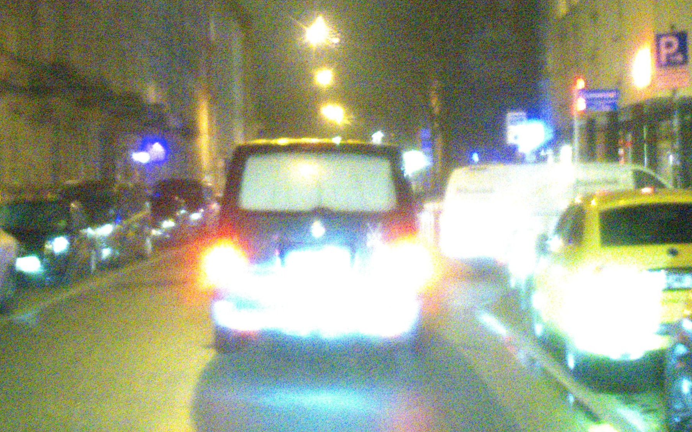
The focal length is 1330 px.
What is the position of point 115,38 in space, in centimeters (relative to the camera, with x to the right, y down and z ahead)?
(-892, -684, 5138)

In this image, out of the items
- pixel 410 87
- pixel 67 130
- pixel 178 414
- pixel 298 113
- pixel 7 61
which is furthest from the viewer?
pixel 410 87

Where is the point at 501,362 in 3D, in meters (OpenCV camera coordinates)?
(1.39, 1.30, 11.83)

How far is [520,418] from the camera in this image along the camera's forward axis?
358 inches

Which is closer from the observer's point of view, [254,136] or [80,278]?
[254,136]

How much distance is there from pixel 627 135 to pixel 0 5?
20778 mm

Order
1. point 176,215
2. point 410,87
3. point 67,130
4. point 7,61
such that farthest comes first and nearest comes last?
point 410,87 → point 67,130 → point 176,215 → point 7,61

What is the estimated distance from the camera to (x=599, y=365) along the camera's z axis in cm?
1022

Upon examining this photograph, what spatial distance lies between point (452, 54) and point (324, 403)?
44.4 m

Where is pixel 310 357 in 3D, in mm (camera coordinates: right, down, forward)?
(-291, 1165, 10998)

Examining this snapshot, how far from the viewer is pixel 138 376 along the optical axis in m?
10.9

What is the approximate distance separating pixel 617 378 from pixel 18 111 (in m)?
28.3

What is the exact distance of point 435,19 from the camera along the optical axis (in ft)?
174

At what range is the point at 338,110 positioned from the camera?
10954 millimetres

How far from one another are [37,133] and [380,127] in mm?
29008

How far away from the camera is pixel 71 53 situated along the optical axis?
142 ft

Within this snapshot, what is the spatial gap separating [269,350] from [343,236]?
1.11 m

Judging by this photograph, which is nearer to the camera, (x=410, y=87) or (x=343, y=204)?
(x=343, y=204)

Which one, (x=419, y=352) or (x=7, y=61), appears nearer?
(x=419, y=352)

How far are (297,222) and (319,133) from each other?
754 mm

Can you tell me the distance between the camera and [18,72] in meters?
36.5

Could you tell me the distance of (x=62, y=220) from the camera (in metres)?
22.6

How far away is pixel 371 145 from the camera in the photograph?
11.0 m
